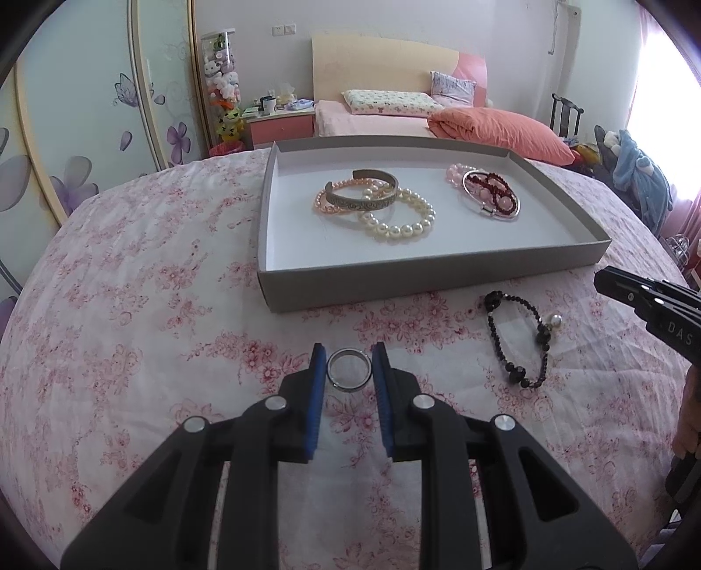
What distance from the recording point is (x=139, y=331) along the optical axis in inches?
5.57

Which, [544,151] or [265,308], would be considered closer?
[265,308]

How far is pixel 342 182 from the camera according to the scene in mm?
248

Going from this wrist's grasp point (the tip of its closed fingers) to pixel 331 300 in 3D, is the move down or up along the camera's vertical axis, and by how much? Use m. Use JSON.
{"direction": "up", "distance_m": 0.027}

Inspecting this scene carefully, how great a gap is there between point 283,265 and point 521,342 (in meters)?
0.167

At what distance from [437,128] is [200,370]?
5.151ft

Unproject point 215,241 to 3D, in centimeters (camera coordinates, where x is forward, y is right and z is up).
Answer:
(20.0, -11.0, 3.6)

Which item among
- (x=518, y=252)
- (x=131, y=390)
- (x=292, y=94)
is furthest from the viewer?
(x=292, y=94)

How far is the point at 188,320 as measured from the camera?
0.494 feet

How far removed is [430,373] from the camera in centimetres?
13.4

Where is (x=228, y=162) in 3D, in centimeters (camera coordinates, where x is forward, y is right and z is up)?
(31.2, -16.5, 16.9)

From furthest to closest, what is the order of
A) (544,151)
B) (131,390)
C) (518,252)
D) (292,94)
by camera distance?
1. (292,94)
2. (544,151)
3. (518,252)
4. (131,390)

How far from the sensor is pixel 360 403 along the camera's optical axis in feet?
0.407

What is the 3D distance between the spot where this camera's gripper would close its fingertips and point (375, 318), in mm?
34

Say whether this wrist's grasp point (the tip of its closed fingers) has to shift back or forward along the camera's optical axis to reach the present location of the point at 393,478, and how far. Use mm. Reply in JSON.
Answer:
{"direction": "back", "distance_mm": 32}

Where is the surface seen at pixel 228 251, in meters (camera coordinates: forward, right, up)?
(0.192, -0.094, 0.027)

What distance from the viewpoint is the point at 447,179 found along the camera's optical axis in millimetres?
275

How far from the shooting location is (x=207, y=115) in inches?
61.33

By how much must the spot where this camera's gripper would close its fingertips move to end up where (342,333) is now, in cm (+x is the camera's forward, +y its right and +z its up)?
(2.0, -0.4, 0.9)

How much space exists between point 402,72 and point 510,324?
2.214 metres

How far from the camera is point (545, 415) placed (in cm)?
11.2

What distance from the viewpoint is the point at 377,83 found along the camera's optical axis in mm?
1626

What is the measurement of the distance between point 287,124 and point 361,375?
74.05 inches

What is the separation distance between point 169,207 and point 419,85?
2.203 metres

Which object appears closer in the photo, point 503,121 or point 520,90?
point 503,121

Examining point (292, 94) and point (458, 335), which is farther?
point (292, 94)

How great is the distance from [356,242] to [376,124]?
1.429 meters
